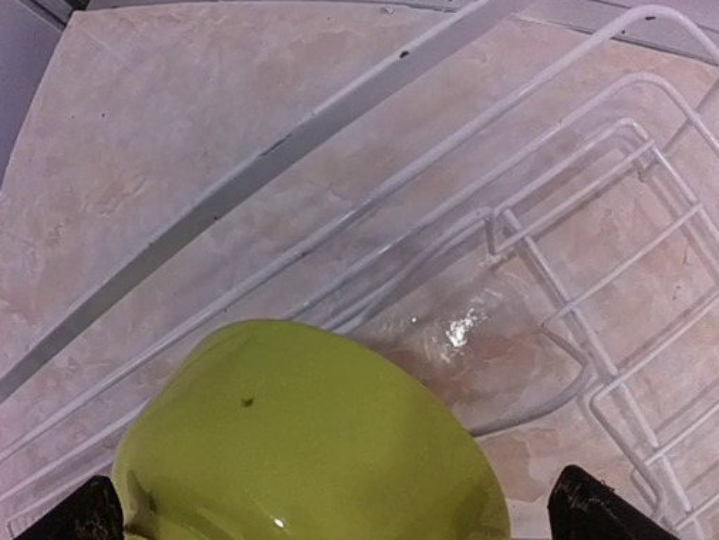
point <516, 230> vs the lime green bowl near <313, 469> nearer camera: The lime green bowl near <313, 469>
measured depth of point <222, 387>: 4.1 in
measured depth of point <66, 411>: 9.2 in
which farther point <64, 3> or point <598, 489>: Point <64, 3>
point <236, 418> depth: 3.8 in
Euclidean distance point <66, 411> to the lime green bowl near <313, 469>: 8.2 in
